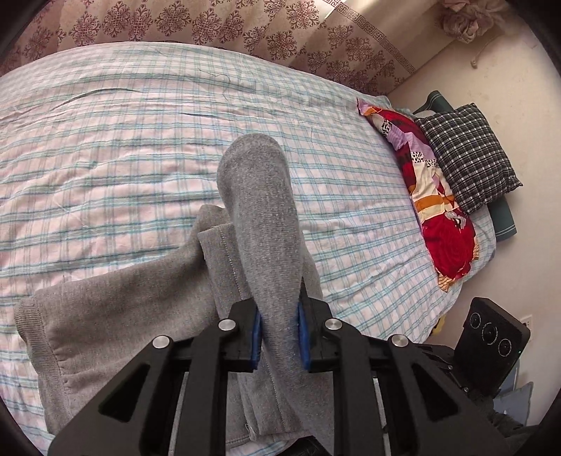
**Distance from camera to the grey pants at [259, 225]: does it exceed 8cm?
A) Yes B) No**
A) Yes

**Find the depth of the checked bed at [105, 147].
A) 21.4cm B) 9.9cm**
A) 21.4cm

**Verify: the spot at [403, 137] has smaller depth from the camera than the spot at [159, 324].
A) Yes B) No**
B) No

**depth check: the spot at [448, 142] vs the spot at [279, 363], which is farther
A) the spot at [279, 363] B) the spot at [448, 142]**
B) the spot at [448, 142]

